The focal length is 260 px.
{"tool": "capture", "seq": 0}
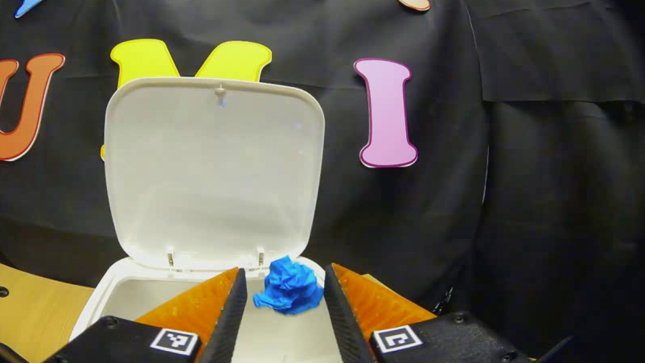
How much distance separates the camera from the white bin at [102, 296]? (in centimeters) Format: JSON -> {"answer_cm": 12.3}
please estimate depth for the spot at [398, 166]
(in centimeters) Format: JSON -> {"answer_cm": 62.3}
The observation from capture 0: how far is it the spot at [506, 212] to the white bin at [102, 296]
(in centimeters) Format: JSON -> {"answer_cm": 89.5}
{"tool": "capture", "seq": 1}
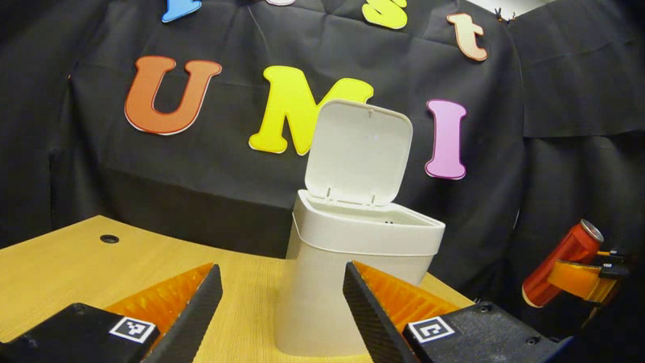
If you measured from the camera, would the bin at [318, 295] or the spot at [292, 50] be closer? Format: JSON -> {"answer": "bin at [318, 295]"}
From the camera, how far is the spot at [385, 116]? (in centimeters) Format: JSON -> {"answer_cm": 43.1}
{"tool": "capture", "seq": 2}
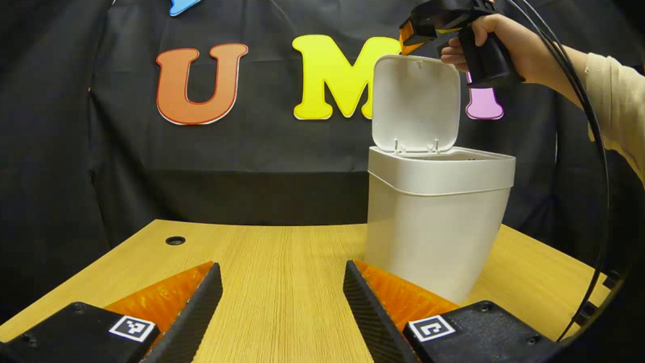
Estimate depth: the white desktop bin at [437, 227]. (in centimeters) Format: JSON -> {"answer_cm": 28.2}
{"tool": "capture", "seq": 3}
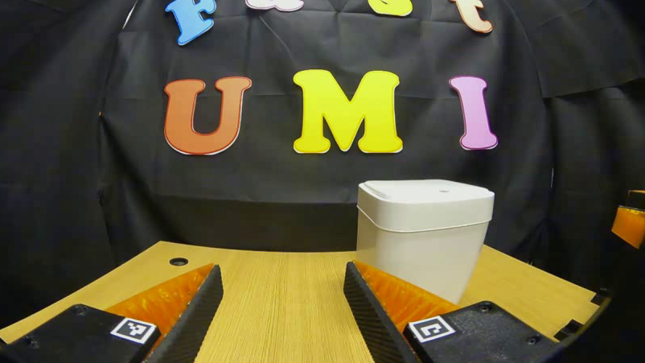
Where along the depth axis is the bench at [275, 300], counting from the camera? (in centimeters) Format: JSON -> {"answer_cm": 46.4}
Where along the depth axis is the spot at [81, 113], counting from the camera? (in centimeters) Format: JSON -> {"answer_cm": 46.8}
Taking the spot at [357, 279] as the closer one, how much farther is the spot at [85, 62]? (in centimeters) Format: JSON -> {"answer_cm": 29.7}
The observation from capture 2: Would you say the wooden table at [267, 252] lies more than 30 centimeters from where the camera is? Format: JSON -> {"answer": true}
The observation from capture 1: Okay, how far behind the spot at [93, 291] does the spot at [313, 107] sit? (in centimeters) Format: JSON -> {"answer_cm": 42.4}
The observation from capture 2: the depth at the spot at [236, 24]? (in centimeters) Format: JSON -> {"answer_cm": 59.6}
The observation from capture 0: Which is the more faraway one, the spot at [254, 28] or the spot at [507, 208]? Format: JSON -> {"answer": "spot at [507, 208]"}
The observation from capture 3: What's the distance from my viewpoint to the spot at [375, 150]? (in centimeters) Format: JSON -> {"answer_cm": 73.4}
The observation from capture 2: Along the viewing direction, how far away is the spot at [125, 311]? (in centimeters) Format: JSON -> {"answer_cm": 7.1}
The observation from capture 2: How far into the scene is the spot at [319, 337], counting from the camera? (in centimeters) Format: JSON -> {"answer_cm": 29.6}
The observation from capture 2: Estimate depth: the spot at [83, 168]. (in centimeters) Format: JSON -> {"answer_cm": 48.7}
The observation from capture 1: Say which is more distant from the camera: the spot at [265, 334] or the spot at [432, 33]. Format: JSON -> {"answer": "spot at [432, 33]"}
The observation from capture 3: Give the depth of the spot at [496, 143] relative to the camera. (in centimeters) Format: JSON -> {"answer_cm": 76.2}
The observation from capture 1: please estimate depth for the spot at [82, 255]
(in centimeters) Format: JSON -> {"answer_cm": 34.5}
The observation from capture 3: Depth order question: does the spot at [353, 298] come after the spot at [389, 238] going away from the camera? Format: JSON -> {"answer": false}
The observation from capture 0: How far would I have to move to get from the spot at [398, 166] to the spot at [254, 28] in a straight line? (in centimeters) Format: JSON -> {"answer_cm": 50.0}
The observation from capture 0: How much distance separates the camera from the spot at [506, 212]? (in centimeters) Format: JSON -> {"answer_cm": 63.7}
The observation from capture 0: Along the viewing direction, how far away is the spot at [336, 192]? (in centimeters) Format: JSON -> {"answer_cm": 59.0}
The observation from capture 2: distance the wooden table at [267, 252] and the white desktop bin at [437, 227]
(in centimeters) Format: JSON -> {"answer_cm": 38.4}
